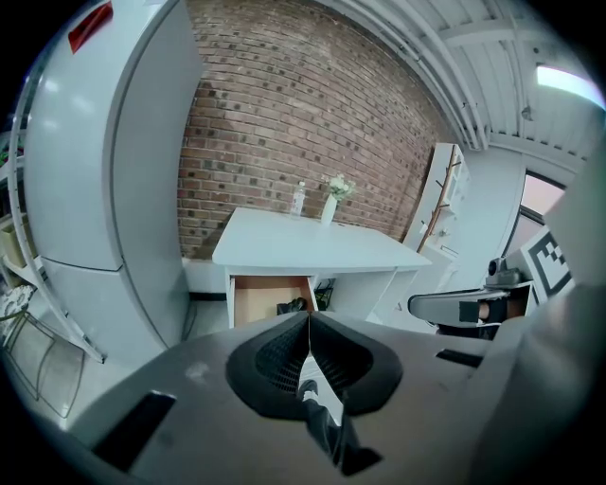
Query: Looking at this photo, what's the depth of the umbrella at (x=294, y=306), in inches?
Result: The umbrella at (x=294, y=306) sits about 19.7in away.
Query: distance from camera to the drawer at (x=254, y=298), in inches?
Result: 20.2in, roughly.
Query: Depth of the spot at pixel (x=223, y=289) from the viewer, in inches?
Result: I'd say 36.7in.
Query: From the camera, how far is the spot at pixel (x=363, y=212), in inches?
Result: Depth: 45.6in.
